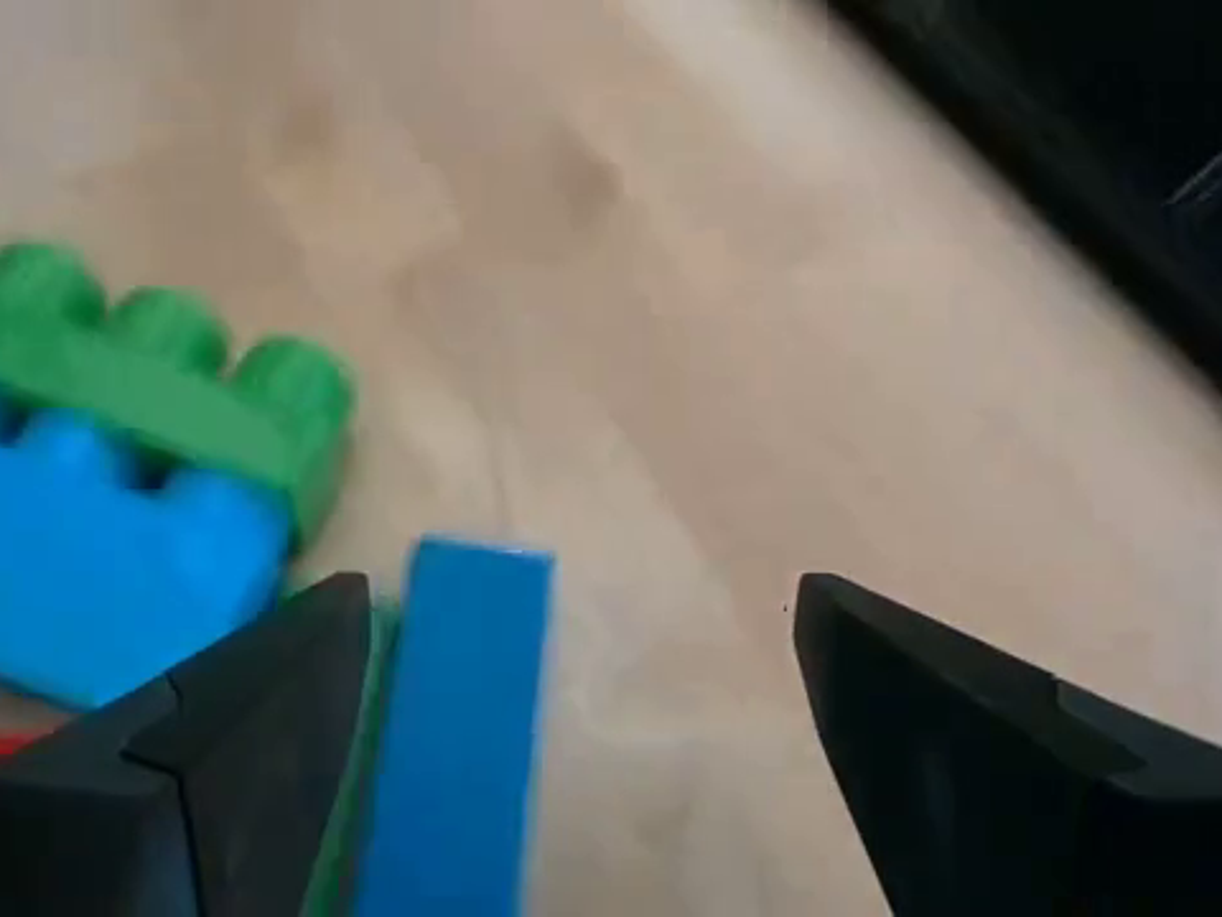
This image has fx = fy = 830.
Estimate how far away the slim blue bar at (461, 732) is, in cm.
15.7
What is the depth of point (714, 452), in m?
0.208
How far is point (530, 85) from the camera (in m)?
0.260
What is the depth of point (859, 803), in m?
0.092
